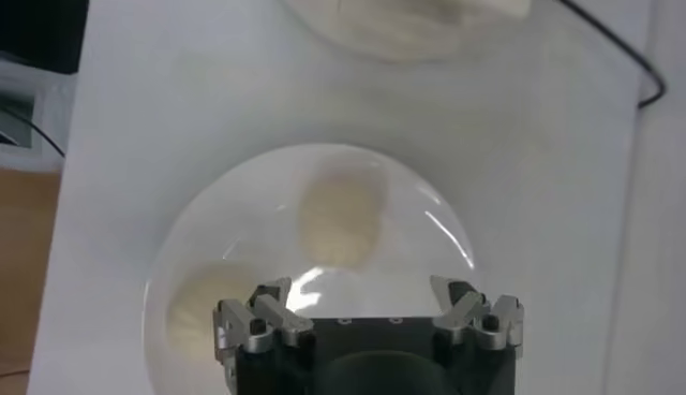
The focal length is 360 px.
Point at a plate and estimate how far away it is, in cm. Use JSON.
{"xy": [418, 247], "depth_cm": 34.7}
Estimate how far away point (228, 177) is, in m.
0.30
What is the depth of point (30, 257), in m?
0.96
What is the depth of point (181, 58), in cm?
31.1
